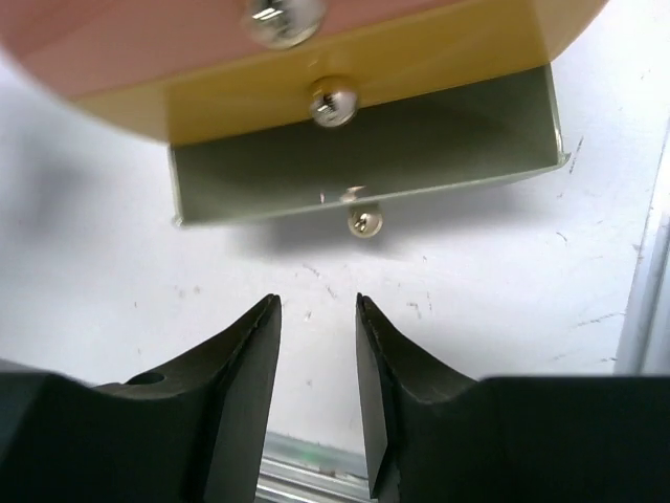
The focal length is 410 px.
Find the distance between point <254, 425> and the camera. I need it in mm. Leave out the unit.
102
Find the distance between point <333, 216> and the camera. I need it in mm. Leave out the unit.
324
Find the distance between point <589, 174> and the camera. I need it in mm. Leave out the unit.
287
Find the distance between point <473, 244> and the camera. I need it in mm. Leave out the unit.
305
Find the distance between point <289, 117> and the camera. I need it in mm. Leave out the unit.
218
